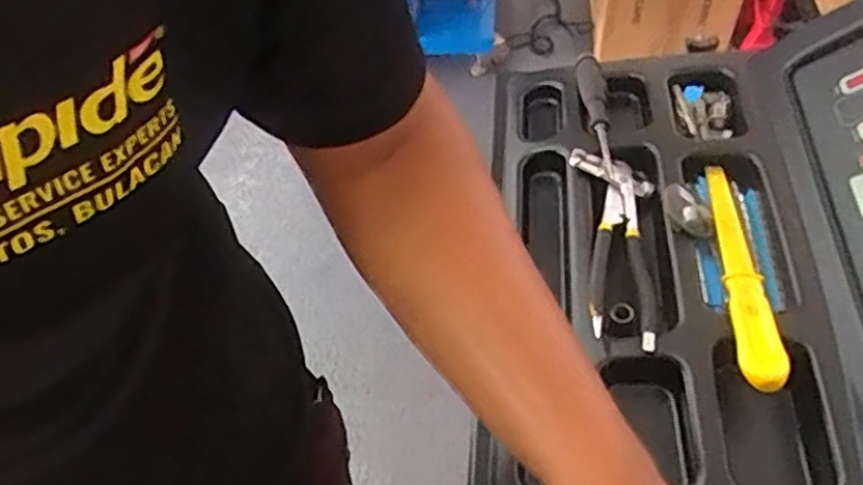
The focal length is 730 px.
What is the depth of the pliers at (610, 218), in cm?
67.5
